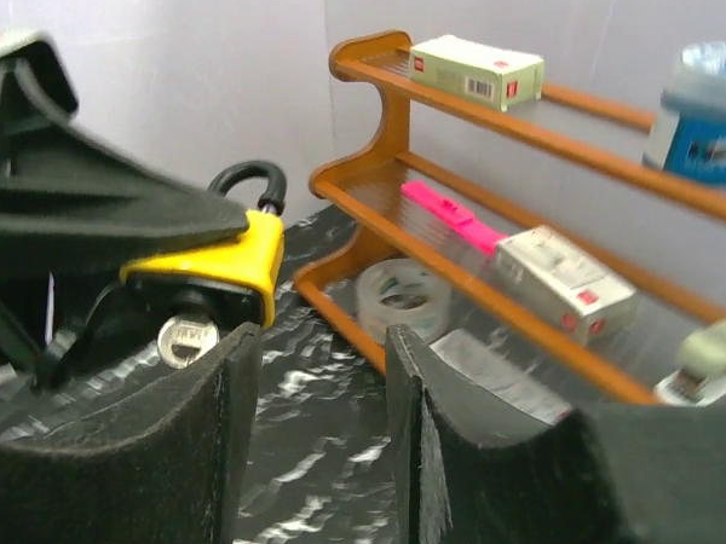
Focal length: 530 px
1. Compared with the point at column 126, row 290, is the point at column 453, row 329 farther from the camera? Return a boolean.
true
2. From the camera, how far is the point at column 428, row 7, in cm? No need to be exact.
~67 cm
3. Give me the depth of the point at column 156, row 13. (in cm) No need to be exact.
~61 cm
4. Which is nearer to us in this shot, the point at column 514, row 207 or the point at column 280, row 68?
the point at column 514, row 207
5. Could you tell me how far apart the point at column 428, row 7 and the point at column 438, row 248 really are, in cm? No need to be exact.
~34 cm
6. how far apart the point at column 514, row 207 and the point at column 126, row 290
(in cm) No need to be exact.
~47 cm
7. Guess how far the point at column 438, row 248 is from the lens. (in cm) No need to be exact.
~52 cm
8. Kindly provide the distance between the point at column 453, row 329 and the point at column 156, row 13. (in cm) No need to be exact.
~51 cm
